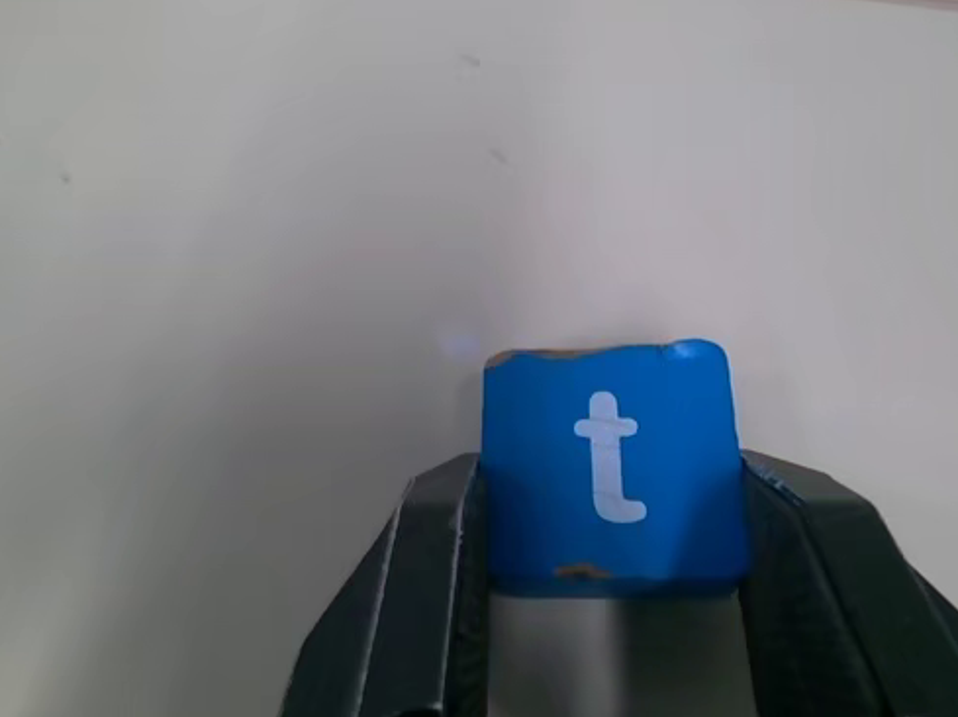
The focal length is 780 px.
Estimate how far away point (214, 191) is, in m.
0.134
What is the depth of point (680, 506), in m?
0.092
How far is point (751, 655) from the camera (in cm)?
8.8
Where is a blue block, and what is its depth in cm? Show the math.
Location: (608, 453)
Opposite edges: (604, 351), (621, 594)
Size in the image = sqrt((621 - 604)^2 + (594 - 351)^2) = 244 px
Real size: about 3.2 cm
Distance from the camera = focal length * real size / size in the image = 780 * 3.2 / 244 = 10.2 cm
